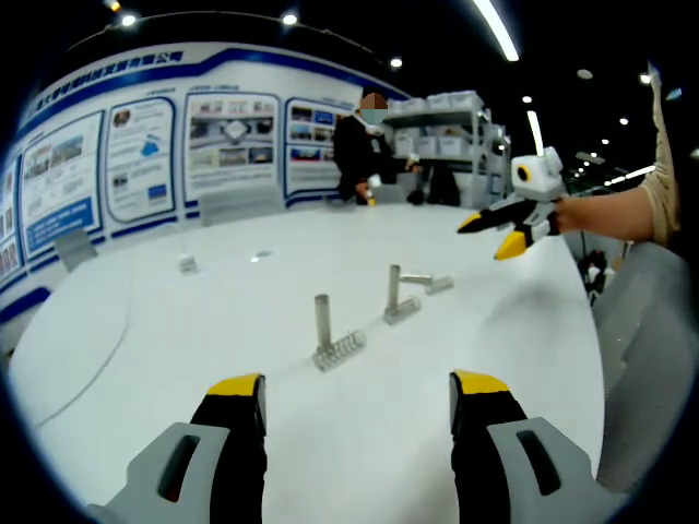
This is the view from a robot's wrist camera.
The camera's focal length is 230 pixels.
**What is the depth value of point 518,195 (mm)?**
~289 millimeters

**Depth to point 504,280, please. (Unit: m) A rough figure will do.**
~0.35 meters

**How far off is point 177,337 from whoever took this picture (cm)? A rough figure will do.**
~19 centimeters

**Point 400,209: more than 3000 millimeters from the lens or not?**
nope

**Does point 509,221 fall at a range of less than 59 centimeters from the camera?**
yep

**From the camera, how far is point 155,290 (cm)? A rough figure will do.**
~29 centimeters

